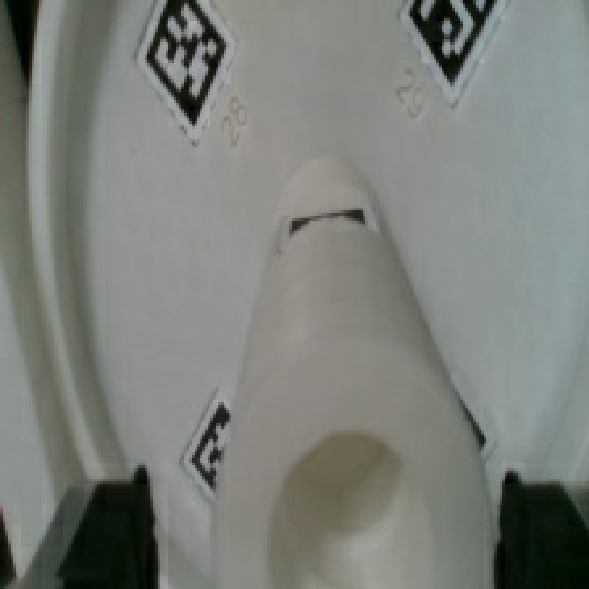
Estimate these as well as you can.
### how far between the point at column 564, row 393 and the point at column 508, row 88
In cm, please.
Approximately 6.8 cm

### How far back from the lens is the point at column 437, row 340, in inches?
Approximately 6.2 in

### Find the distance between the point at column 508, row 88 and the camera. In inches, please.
Approximately 5.5 in

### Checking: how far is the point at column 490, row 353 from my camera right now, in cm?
Approximately 15.7 cm

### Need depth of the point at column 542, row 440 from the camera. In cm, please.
Approximately 16.0 cm

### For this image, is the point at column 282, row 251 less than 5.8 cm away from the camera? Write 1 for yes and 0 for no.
0

